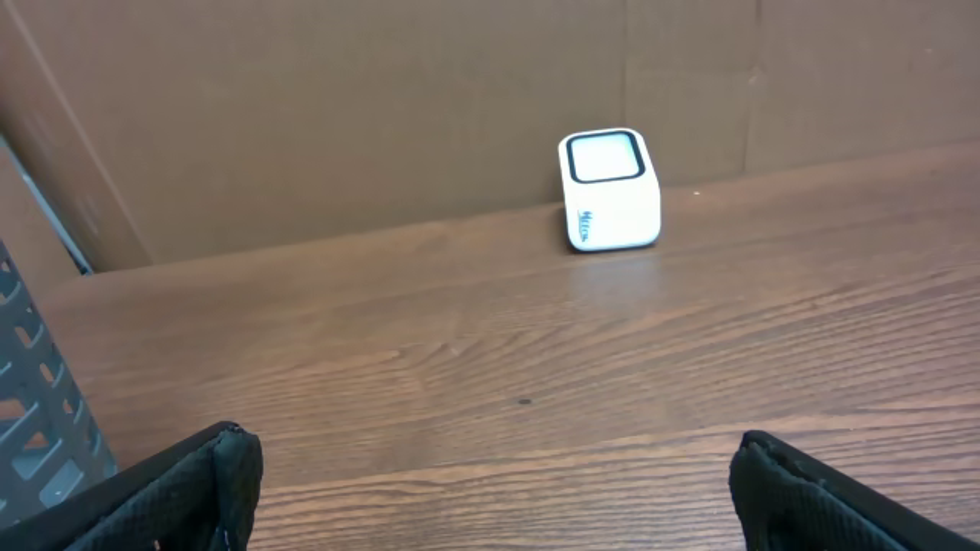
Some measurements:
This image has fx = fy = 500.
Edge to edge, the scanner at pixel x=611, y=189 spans 9 centimetres.
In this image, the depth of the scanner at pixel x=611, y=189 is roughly 48 centimetres.
